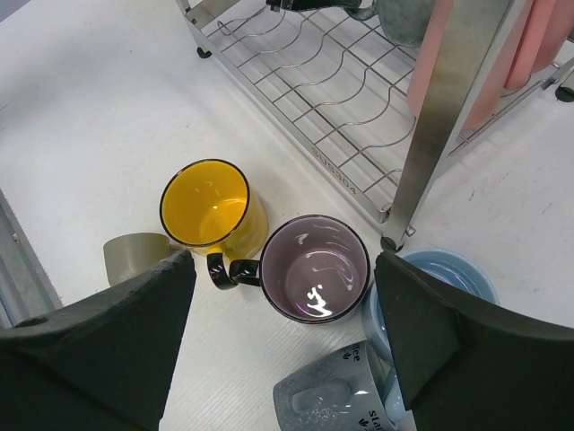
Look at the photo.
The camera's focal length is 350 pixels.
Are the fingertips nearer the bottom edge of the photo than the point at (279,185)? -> Yes.
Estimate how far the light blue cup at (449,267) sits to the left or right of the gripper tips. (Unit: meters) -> 0.126 meters right, approximately.
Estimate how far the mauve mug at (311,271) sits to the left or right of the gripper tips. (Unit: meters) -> 0.025 meters right, approximately.
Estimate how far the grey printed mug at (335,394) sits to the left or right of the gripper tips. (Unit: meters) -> 0.037 meters right, approximately.
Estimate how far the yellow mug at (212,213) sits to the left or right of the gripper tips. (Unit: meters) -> 0.087 meters left, approximately.
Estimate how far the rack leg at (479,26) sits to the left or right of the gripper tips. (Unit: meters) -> 0.067 meters right, approximately.
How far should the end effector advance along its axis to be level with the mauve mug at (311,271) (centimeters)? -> Approx. 10.1 centimeters.
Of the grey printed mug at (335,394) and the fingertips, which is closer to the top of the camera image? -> The fingertips are closer to the top edge than the grey printed mug at (335,394).
